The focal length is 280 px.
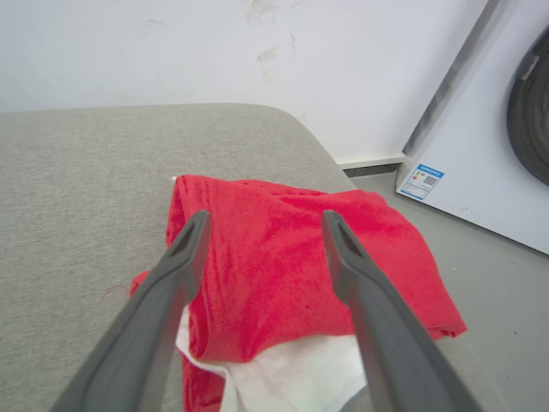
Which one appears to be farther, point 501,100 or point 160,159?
point 501,100

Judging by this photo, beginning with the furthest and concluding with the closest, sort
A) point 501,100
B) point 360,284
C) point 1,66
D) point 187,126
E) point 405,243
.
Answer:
point 501,100 > point 1,66 > point 187,126 > point 405,243 > point 360,284

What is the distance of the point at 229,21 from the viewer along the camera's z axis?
472 millimetres

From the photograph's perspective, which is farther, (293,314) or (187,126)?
(187,126)

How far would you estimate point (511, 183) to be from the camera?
2.445 feet

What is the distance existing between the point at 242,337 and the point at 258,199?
9.8 centimetres

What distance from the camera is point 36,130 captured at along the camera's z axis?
0.29 m

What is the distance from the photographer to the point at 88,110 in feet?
1.14

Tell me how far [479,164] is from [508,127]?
114 millimetres

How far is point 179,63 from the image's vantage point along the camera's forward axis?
1.611 feet

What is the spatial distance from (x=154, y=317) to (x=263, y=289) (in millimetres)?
119

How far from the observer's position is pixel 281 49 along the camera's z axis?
53.5cm

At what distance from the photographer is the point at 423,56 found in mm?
653

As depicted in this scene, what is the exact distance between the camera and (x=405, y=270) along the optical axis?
227mm

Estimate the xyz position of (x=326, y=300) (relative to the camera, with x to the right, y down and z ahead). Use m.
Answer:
(0.034, 0.062, 0.185)

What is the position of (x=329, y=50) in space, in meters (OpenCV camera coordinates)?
(0.112, -0.319, 0.570)

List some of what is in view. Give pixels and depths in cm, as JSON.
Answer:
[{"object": "white washing machine", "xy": [526, 143], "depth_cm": 64.2}, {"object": "grey floor", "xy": [526, 320], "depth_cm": 70.9}]

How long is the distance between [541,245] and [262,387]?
1.06 metres
